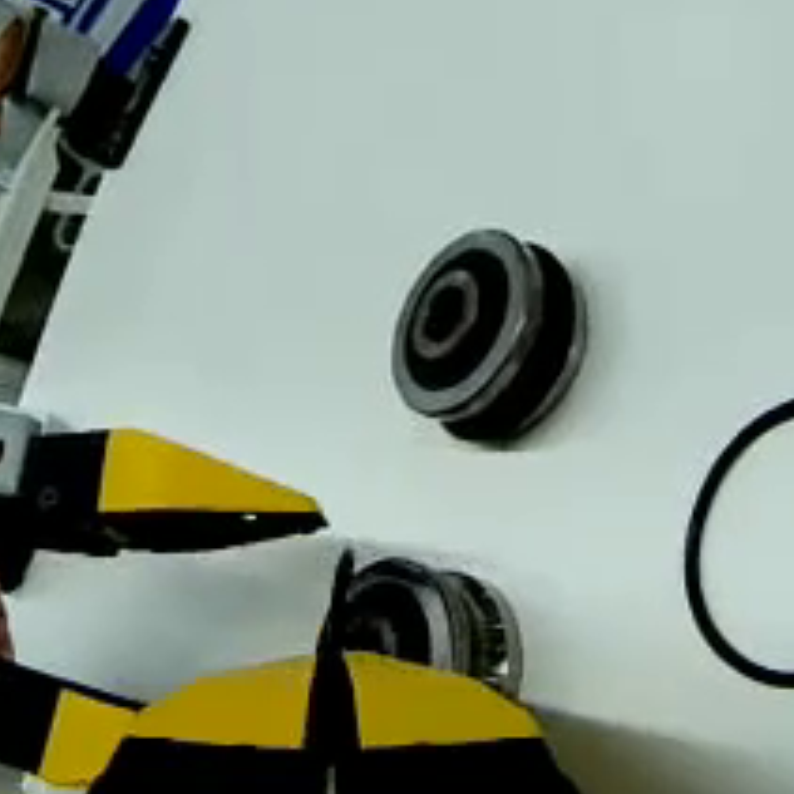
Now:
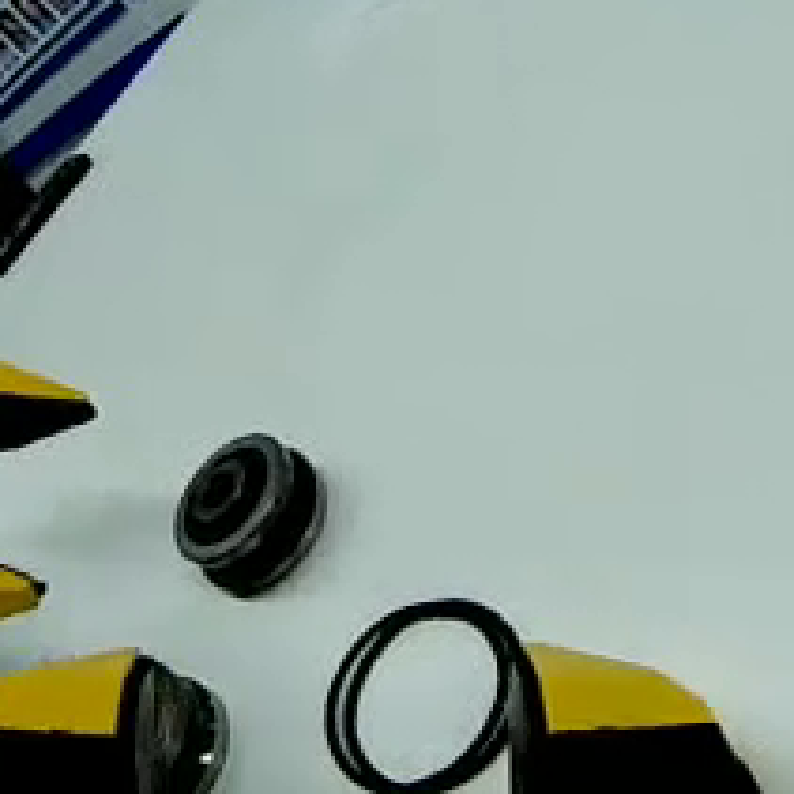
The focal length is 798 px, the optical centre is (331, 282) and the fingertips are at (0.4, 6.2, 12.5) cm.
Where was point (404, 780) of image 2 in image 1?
[788, 662]
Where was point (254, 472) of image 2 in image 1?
[487, 282]
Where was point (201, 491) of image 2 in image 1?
[419, 318]
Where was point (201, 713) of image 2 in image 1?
[480, 611]
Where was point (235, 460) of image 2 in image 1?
[458, 271]
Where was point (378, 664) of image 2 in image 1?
[719, 500]
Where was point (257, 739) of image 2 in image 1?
[563, 629]
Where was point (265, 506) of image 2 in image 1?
[514, 322]
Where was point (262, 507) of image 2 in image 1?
[511, 325]
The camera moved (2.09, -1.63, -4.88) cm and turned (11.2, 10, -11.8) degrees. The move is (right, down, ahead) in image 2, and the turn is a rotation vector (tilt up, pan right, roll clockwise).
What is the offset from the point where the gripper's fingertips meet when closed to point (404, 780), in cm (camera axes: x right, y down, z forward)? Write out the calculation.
In image 1: (788, 662)
Lens distortion: too large to triangulate
Estimated depth ≈ 13.5 cm
Right of the camera ≈ 1.4 cm
Down from the camera ≈ 9.8 cm
Offset = (right, down, depth) − fingertips = (1.4, 9.8, 13.5) − (0.4, 6.2, 12.5) = (1.0, 3.6, 1.0) cm
Between the fingers? no
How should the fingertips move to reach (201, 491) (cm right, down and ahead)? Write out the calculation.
In image 1: (419, 318)
Lens distortion: too large to triangulate
Estimated depth ≈ 21.4 cm
Right of the camera ≈ -3.6 cm
Down from the camera ≈ 5.8 cm
Offset = (right, down, depth) − fingertips = (-3.6, 5.8, 21.4) − (0.4, 6.2, 12.5) = (-4.0, -0.4, 8.9) cm
Between the fingers? no
